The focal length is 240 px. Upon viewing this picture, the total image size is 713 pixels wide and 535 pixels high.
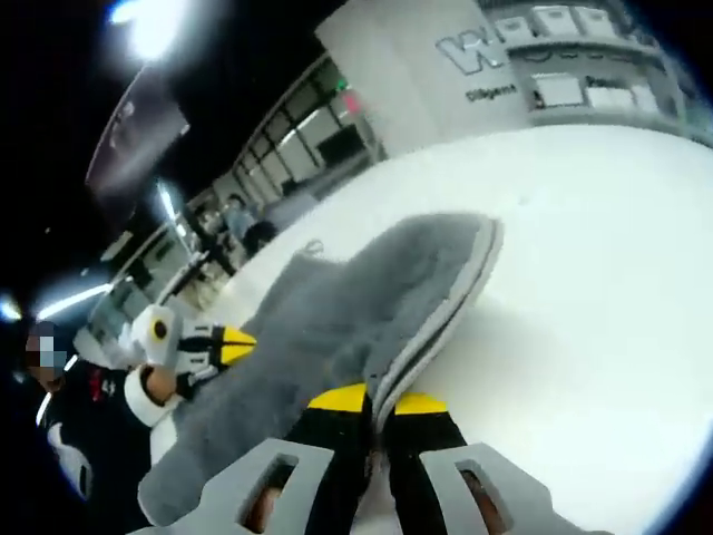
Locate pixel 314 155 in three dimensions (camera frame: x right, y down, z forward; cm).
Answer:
(-100.6, -218.9, 377.0)

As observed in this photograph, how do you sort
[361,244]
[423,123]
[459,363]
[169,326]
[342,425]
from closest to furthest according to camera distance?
[342,425]
[459,363]
[169,326]
[361,244]
[423,123]

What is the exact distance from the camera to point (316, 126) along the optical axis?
3.303 m

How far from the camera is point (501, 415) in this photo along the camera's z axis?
0.098 meters

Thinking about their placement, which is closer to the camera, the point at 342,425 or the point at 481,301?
the point at 342,425

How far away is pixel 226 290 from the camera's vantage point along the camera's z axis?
60.6 cm

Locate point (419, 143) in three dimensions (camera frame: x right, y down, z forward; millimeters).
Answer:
(536, -1471, 2261)

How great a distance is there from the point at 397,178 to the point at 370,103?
224.3 cm

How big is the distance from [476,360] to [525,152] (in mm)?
480

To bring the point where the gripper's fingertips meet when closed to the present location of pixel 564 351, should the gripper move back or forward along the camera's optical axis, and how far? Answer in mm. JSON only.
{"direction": "back", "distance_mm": 26}

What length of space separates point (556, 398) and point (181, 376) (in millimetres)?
382

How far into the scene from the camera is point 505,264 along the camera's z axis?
184 millimetres

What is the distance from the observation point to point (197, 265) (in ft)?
1.731

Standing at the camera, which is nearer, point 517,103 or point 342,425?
point 342,425

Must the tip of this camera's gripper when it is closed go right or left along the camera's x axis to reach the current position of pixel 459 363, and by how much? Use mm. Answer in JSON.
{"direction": "right", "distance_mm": 46}

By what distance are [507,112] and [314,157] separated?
10.807ft

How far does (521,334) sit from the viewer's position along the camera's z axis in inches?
5.07

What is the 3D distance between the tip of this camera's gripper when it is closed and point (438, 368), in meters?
0.037

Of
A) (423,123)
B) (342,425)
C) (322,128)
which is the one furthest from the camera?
(322,128)

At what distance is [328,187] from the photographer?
218.8cm

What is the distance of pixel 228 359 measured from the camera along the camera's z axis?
0.244 meters

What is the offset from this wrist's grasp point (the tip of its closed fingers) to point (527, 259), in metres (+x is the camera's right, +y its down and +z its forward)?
(0.127, -0.071, 0.047)

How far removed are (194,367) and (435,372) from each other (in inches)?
11.39

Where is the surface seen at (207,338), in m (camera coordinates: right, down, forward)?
(-0.218, 0.082, 0.254)

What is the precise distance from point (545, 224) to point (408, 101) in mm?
2508

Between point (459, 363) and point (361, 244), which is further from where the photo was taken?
point (361, 244)

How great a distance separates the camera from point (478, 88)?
4.953 ft
